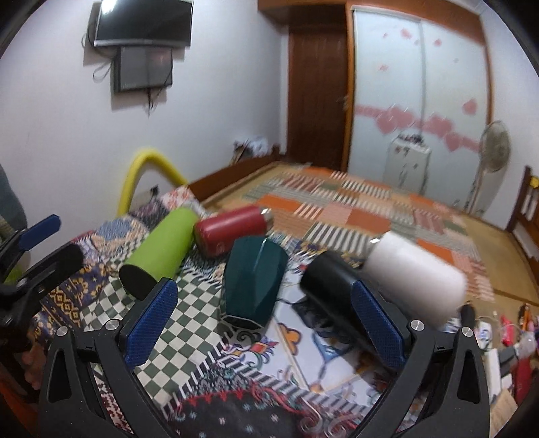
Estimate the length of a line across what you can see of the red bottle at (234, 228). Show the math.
Actual span ≈ 13.0 cm
Opposite edges: (196, 242), (272, 215)
Span in pixels = sqrt((272 - 196)^2 + (242 - 215)^2) = 81 px
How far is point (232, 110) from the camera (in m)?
1.775
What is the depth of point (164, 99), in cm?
111.4
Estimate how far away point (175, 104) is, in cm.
120.9
